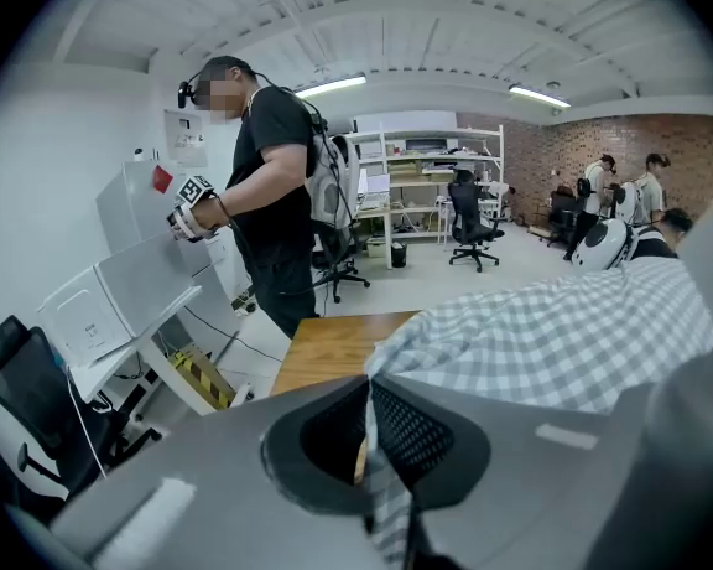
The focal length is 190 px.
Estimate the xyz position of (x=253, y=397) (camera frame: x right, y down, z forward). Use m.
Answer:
(-0.747, 0.792, 1.129)

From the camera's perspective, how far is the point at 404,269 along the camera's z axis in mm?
2349

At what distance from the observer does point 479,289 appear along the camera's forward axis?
1770 millimetres

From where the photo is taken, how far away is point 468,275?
2.019 m

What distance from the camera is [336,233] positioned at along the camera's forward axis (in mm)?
1682

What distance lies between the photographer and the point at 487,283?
6.022 ft

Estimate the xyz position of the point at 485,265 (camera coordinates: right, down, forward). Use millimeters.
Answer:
(1714, -267, 2171)

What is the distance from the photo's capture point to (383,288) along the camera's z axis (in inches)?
80.32

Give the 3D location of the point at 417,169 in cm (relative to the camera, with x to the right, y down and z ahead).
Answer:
(96.3, -187.3, 265.8)

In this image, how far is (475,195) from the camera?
167.0 centimetres

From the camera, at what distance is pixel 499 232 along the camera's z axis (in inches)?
73.44

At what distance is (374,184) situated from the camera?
239.2cm
